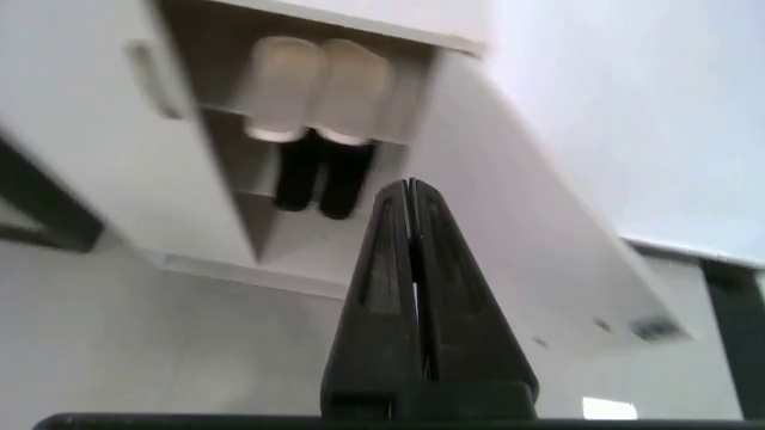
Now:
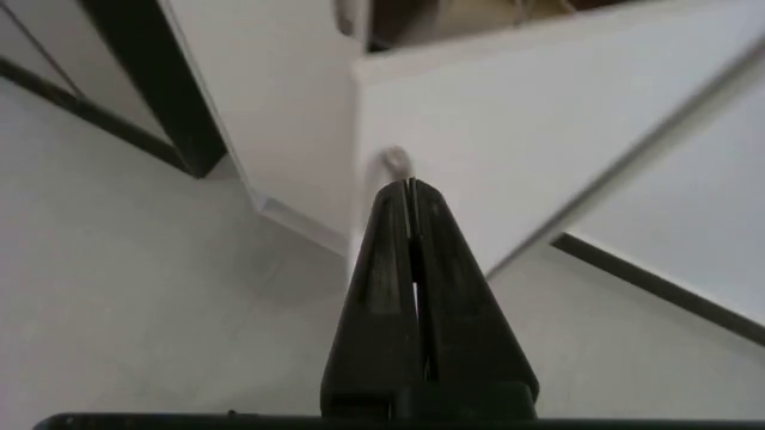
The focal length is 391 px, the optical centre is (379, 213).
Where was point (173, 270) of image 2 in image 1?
[84, 352]
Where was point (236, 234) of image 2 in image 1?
[141, 296]
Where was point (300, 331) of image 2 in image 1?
[234, 365]
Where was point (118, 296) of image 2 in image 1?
[26, 399]
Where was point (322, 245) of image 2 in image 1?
[232, 280]
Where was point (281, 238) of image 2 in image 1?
[190, 285]
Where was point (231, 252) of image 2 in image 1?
[141, 315]
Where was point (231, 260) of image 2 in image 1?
[144, 323]
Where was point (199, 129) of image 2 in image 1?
[69, 206]
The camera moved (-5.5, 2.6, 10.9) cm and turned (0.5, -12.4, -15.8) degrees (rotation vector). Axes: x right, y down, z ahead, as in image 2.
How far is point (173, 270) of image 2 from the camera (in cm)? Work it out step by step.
Match in image 1: (84, 352)
Lens distortion: small
Without the rotation = (84, 352) rotated by (-0.5, 12.4, 15.8) degrees = (176, 273)
Shift in x = 176 − 173 = 3 px, too small to triangulate
Estimated depth ≈ 101.1 cm
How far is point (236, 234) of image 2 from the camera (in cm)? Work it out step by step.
Match in image 1: (141, 296)
Lens distortion: small
Without the rotation = (141, 296) rotated by (-0.5, 12.4, 15.8) degrees = (232, 241)
Shift in y = 241 − 234 = 7 px, too small to triangulate
Estimated depth ≈ 105.5 cm
